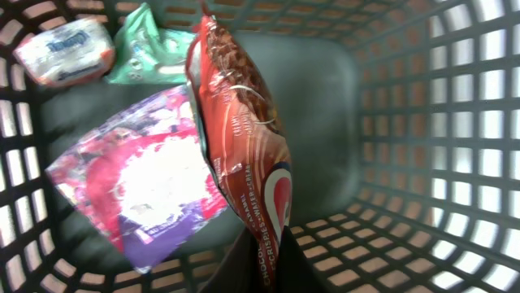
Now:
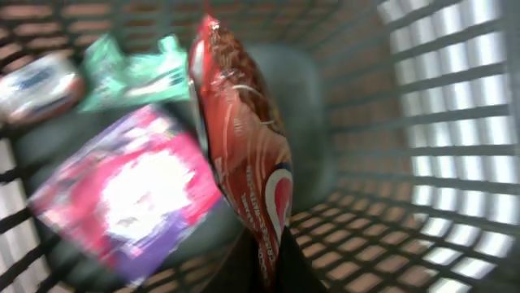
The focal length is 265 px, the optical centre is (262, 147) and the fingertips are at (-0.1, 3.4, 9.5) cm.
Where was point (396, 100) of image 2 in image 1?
[428, 116]
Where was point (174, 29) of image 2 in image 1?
[217, 8]
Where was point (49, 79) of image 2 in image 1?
[81, 44]
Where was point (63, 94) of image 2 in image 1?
[93, 62]
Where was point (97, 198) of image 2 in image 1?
[115, 178]
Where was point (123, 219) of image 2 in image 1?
[137, 205]
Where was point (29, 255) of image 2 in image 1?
[38, 226]
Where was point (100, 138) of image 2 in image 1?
[125, 115]
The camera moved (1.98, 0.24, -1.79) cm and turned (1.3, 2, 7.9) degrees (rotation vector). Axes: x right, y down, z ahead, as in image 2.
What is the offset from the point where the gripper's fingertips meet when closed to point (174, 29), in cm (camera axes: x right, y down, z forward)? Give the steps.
In image 1: (217, 8)
Lens distortion: small
Without the rotation = (217, 8) rotated by (-1.3, -2, -7.9) degrees = (190, 23)
Disparity in x = 190 - 174 = 16 px
Pixels from centre = 190 - 262 = -72 px
Depth = (focal length · move right - pixels from centre · move ahead) / disparity = (265 · 1.98 - (-72) · (-1.79)) / 16 = (524.7 - 128.88) / 16 = 395.82 / 16 = 24.7 cm
Right of the camera = (x - centre x) · depth / focal length = (174 - 262) · 24.7 / 265 = -8.2 cm
Down from the camera = (y - centre y) · depth / focal length = (29 - 147) · 24.7 / 265 = -11.0 cm
Offset = (right, down, depth) - fingertips = (-8.2, -11.0, 24.7) - (-0.1, 3.4, 9.5) = (-8.1, -14.4, 15.2) cm
Between the fingers? no
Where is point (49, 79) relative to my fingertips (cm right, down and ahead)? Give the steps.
In image 1: (81, 44)
Lens distortion: small
Without the rotation = (81, 44) rotated by (-1.3, -2, -7.9) degrees = (56, 75)
Disparity in x = 56 - 49 = 7 px, too small to triangulate
Depth ≈ 19.8 cm
Right of the camera ≈ -16.1 cm
Down from the camera ≈ -5.1 cm
Offset = (right, down, depth) - fingertips = (-16.1, -5.1, 19.8) - (-0.1, 3.4, 9.5) = (-16.0, -8.5, 10.3) cm
Between the fingers? no
